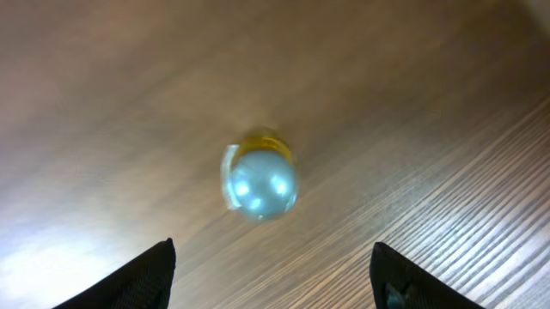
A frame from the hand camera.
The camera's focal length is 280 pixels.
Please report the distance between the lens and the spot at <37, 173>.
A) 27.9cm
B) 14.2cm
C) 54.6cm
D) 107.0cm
A

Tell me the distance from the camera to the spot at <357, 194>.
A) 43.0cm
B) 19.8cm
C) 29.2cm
C

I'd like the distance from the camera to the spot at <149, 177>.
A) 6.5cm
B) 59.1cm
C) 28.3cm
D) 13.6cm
C

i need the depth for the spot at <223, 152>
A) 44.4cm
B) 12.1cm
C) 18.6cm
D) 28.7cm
D

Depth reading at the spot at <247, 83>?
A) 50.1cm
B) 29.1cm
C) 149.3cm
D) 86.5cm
B

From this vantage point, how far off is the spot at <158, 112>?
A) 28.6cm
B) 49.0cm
A

